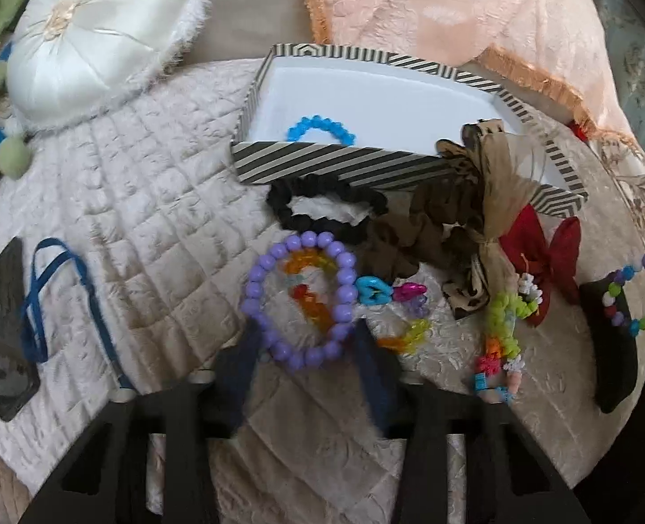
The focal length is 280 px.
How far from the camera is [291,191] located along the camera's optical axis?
17.3 cm

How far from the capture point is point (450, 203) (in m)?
0.121

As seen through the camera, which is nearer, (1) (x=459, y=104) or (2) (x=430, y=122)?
(2) (x=430, y=122)

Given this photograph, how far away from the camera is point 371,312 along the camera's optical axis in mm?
140

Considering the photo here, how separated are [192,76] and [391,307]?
38.6cm

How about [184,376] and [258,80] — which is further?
[258,80]

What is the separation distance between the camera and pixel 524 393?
119 mm

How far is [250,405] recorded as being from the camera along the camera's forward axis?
112mm

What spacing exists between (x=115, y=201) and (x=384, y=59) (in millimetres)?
342

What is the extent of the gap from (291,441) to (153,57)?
0.414 m

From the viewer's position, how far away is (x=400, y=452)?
0.346ft

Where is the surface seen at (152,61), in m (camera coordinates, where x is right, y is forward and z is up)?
(-0.211, 0.230, 0.258)

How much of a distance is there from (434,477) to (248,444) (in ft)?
0.300

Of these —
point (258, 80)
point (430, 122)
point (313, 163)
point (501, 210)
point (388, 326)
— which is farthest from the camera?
point (430, 122)

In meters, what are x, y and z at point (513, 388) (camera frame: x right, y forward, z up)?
(0.107, 0.113, -0.069)

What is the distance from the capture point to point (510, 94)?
268 mm

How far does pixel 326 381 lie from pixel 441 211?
0.319 feet

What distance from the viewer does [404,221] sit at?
0.408 feet

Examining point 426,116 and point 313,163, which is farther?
point 426,116

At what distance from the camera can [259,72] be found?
210 millimetres

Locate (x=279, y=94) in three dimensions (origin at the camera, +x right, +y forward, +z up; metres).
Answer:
(-0.042, 0.247, 0.174)

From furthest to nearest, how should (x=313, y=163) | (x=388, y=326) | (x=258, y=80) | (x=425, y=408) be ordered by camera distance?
1. (x=258, y=80)
2. (x=313, y=163)
3. (x=388, y=326)
4. (x=425, y=408)

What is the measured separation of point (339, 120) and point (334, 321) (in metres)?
0.181
